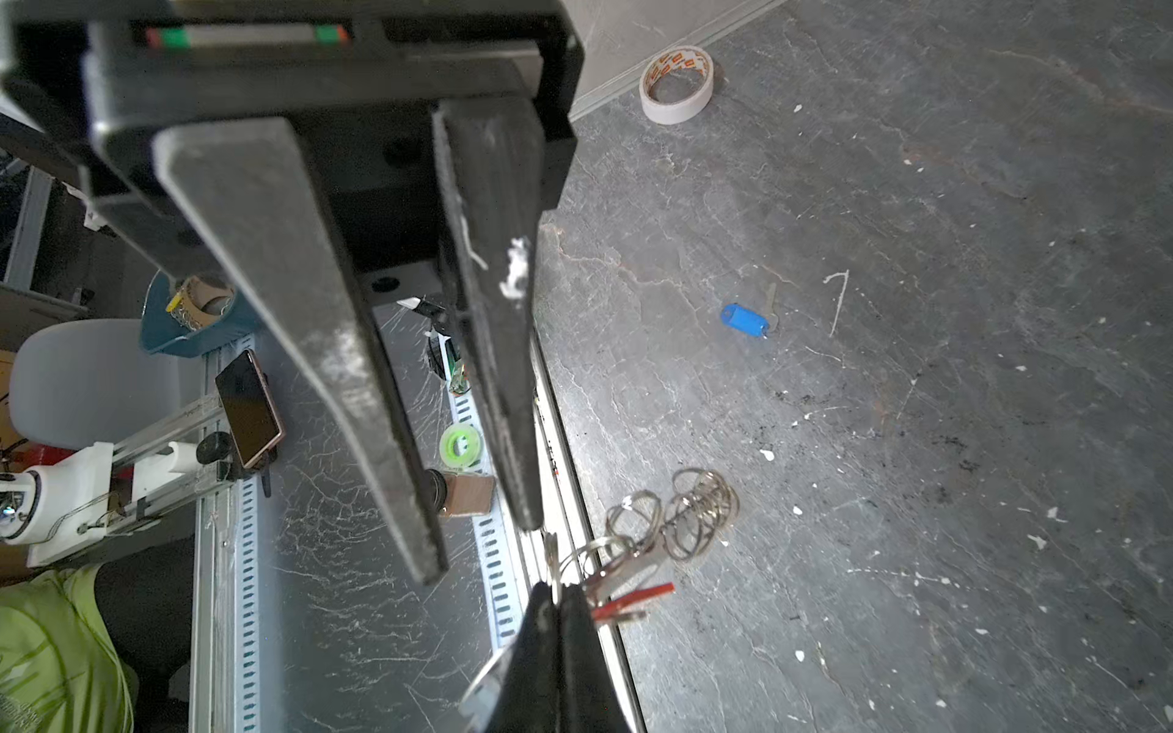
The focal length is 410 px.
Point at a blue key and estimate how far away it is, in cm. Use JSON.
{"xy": [745, 319], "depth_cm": 43.8}
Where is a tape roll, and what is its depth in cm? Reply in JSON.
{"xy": [676, 82], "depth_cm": 53.8}
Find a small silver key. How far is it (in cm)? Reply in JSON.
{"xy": [771, 294], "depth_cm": 43.9}
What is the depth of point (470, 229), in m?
0.076
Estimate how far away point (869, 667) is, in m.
0.341
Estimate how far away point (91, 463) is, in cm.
67.1
